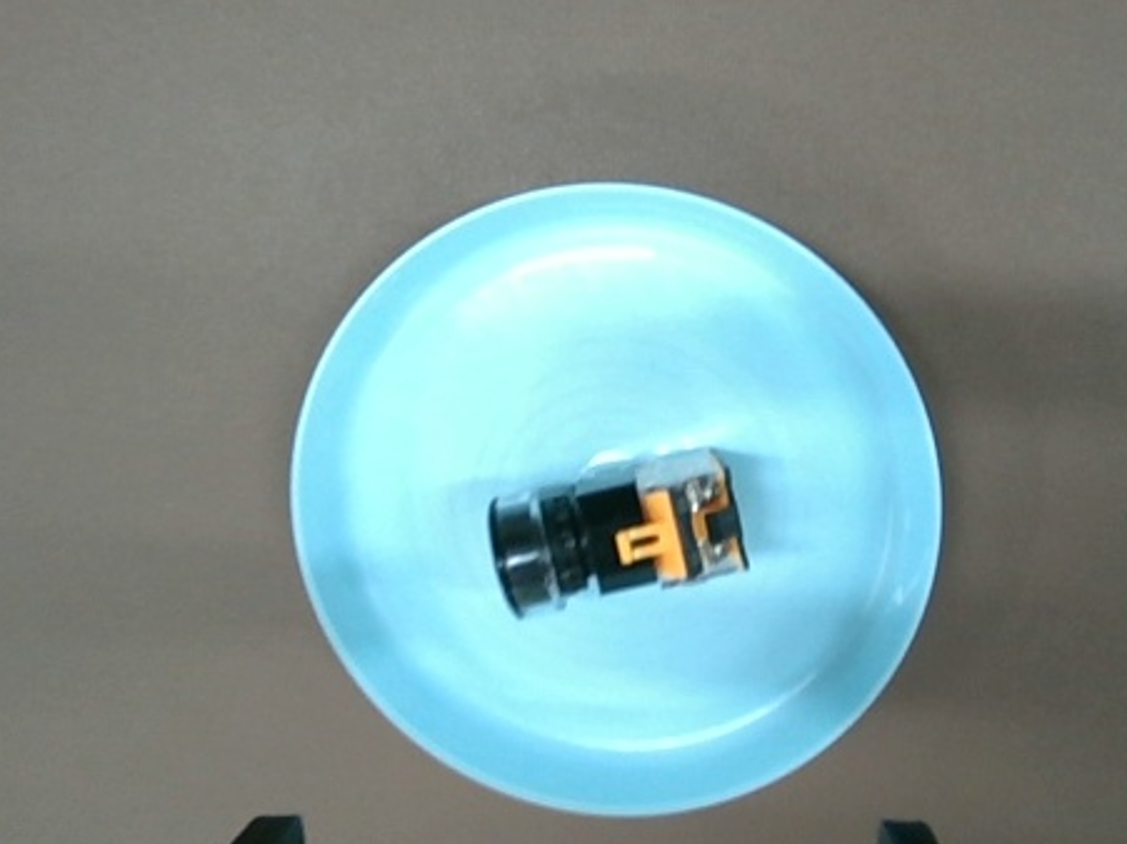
<question>Let's figure out how wide the light blue plate located at column 580, row 323 is. Use cm. Tell me briefly.</question>
<answer>Roughly 18.4 centimeters.</answer>
<question>What depth does the camera see the light blue plate located at column 580, row 323 at? Use cm. Tell me briefly.</question>
<answer>I'd say 27.3 centimeters.</answer>
